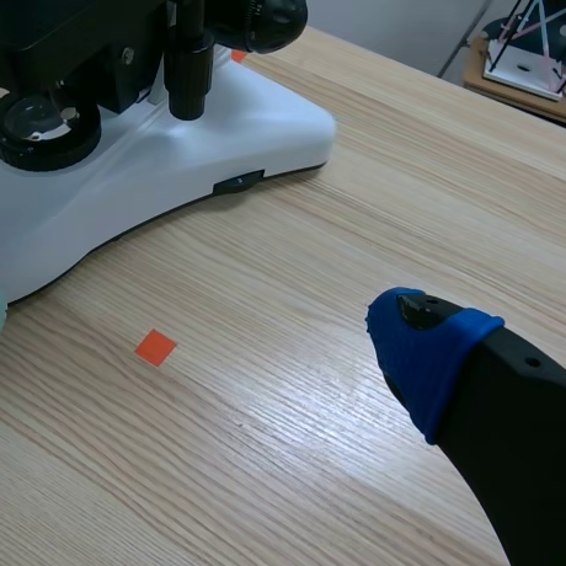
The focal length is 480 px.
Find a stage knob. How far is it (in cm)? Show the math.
Location: (188, 71)
Endpoints: (164, 60), (213, 60)
Span in the image = 213 - 164 = 49 px
Physical span ≈ 2.7 cm
Distance = focal length * physical span / span in the image = 480 * 2.7 / 49 = 26.4 cm
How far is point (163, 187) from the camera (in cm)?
31.6
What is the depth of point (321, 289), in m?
0.334
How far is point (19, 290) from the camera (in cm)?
28.8
